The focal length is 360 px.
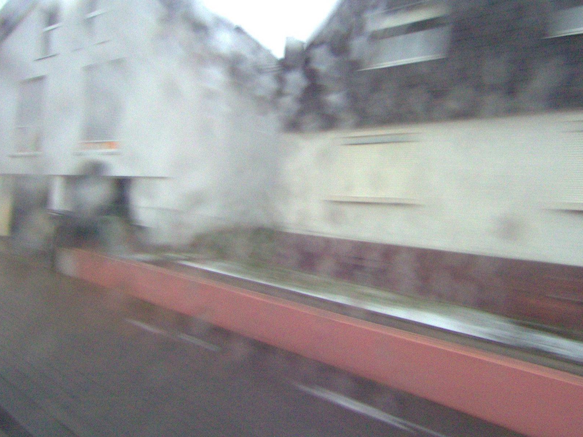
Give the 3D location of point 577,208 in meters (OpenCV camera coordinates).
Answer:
(4.08, -0.13, 5.15)

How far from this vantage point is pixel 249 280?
18.1 feet

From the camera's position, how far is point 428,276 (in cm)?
616

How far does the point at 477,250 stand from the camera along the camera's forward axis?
19.2 feet

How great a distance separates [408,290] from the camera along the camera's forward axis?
6296 mm

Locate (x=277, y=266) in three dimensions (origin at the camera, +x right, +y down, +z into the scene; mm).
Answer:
(-268, 916, 7102)

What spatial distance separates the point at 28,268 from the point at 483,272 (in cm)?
802

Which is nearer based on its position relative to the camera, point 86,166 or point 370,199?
point 370,199

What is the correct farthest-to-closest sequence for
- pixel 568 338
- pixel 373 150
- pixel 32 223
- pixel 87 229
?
1. pixel 32 223
2. pixel 373 150
3. pixel 87 229
4. pixel 568 338

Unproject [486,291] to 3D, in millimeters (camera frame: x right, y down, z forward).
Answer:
(3096, 1112, 5686)

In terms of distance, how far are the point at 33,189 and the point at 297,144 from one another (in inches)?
378

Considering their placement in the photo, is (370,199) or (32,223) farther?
(32,223)

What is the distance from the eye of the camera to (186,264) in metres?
6.16

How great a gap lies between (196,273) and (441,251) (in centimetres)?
410

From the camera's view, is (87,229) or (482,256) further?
(87,229)

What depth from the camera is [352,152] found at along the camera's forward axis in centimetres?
721

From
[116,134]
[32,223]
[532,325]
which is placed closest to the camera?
[532,325]

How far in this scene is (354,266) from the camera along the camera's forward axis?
7091 mm

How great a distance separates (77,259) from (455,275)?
6.35m

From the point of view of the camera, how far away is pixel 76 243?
6.58 metres

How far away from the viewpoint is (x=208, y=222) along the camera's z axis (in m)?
9.17

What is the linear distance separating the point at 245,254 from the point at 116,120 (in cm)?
473

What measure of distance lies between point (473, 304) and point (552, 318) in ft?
5.80
